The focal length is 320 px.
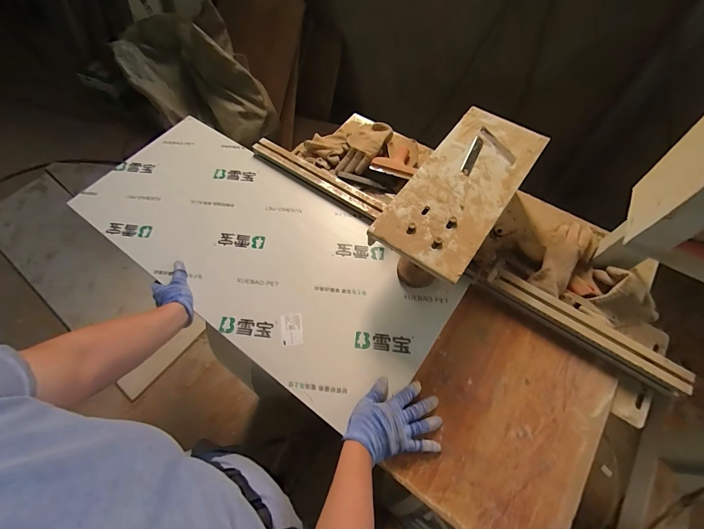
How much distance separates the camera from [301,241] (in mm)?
706

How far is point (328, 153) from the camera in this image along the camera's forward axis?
823 millimetres

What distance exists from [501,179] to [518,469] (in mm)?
479

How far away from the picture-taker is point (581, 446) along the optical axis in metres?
0.520

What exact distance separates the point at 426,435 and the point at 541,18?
157.1 centimetres

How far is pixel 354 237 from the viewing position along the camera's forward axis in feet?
2.286

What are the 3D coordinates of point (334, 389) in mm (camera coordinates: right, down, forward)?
(-31, 219, 558)

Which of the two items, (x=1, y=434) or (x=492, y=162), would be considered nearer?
(x=1, y=434)

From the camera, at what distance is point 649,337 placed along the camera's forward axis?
1.990ft

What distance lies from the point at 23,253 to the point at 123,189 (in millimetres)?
1636

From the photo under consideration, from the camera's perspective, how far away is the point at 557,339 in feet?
1.968

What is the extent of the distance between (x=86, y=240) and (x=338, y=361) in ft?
6.972

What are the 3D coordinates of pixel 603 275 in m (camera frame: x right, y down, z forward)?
(0.499, 0.023, 0.631)

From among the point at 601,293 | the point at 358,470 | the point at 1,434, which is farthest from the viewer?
the point at 601,293

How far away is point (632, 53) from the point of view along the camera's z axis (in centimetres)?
116.7

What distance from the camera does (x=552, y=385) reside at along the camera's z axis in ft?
1.856

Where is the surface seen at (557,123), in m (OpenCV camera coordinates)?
(0.960, -0.660, 1.482)

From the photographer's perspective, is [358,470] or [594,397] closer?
[358,470]

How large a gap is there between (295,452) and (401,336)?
0.905 meters

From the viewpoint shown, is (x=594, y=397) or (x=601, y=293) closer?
(x=594, y=397)

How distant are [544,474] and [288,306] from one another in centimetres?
51.9

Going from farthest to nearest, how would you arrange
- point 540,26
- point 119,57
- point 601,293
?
point 119,57, point 540,26, point 601,293

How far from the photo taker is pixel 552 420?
0.534 meters
